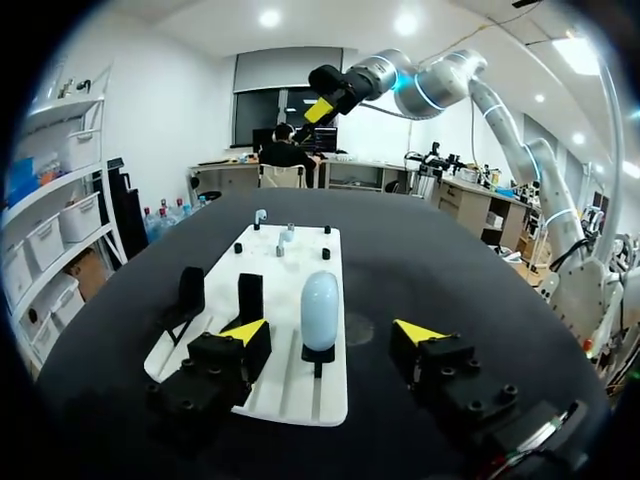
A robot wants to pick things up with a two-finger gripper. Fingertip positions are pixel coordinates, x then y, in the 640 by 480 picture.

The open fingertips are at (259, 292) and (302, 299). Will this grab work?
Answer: No

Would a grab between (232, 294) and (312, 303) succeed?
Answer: No

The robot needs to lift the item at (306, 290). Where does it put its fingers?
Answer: [[285, 325], [353, 327]]

